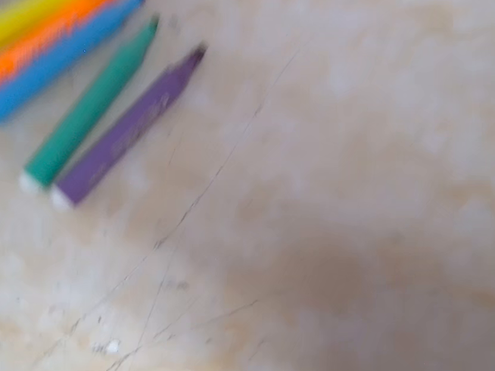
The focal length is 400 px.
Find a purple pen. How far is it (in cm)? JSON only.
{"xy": [80, 178], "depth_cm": 22.3}
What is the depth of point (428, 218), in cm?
23.6
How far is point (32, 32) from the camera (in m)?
0.24
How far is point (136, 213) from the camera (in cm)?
23.0
